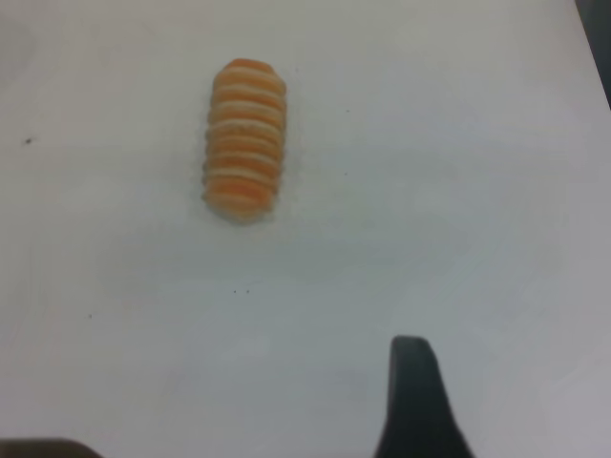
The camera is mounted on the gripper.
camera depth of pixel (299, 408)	40.6cm
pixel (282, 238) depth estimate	46.2cm
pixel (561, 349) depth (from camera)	42.8cm
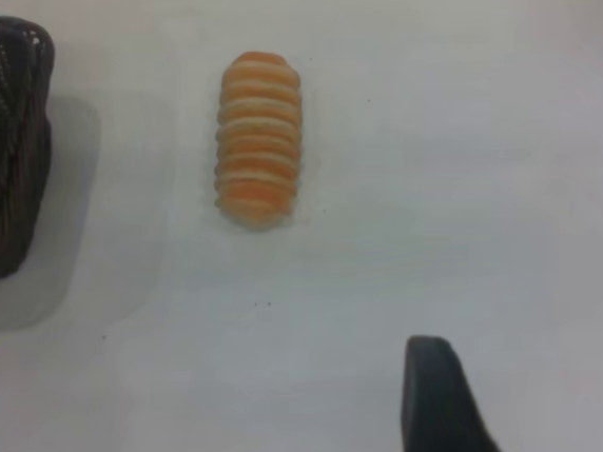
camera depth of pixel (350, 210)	47.7cm
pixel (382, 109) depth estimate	51.5cm
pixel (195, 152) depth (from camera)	50.3cm
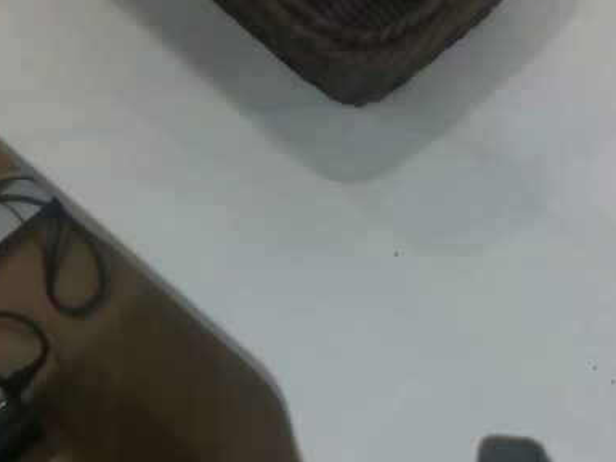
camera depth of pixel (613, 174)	49.0cm
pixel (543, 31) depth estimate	53.0cm
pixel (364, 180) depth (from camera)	48.6cm
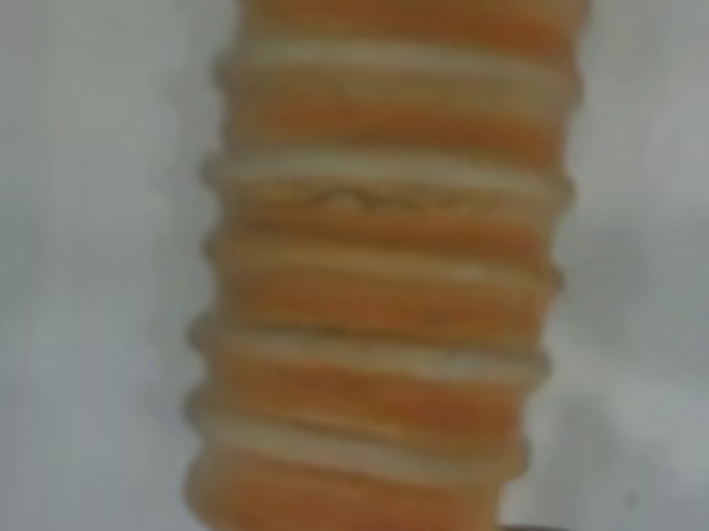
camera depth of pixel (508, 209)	23.5cm
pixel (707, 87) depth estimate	26.7cm
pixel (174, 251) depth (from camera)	27.4cm
